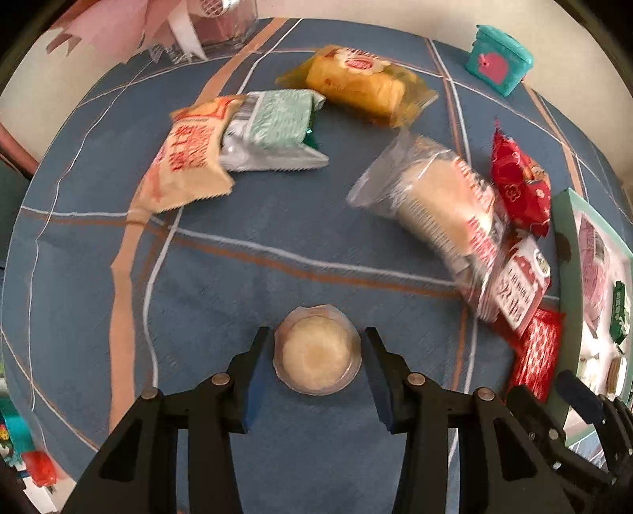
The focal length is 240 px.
<question>Locate the small round pudding cup with one point.</question>
<answer>(316, 349)</answer>
<question>Give a pixel on an orange packet, and its distance along the optical axis in millimeters.</question>
<answer>(185, 158), 108 mm</answer>
<question>The spot at (226, 259): less than 90 mm from camera? Answer yes or no.</question>
<answer>No</answer>
<question>How far does the spot at (268, 128) sit from the spot at (276, 263)? In millimeters, please.</question>
<answer>81 mm</answer>
